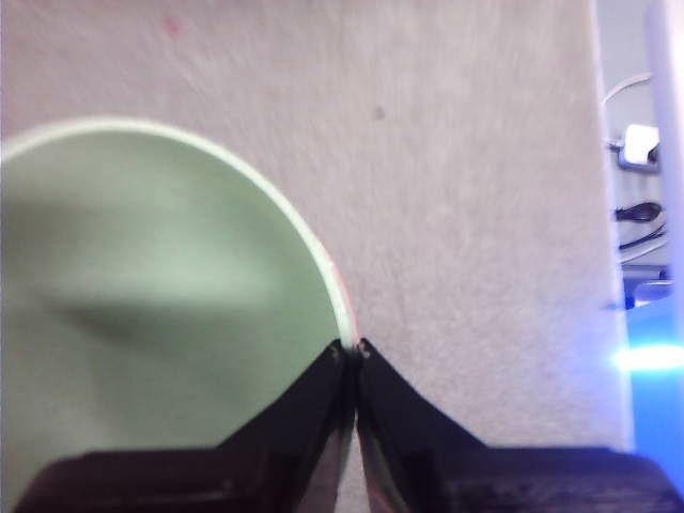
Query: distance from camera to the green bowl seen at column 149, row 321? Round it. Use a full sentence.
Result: Measured from the camera, the green bowl seen at column 149, row 321 is 17 cm away.
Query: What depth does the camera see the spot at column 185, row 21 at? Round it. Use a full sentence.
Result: In camera coordinates, the spot at column 185, row 21 has a depth of 30 cm.
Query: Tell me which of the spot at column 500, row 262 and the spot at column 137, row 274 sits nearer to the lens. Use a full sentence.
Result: Of the two, the spot at column 500, row 262 and the spot at column 137, row 274, the one nearest the camera is the spot at column 137, row 274.
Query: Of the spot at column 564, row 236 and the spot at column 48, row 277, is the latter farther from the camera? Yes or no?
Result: no
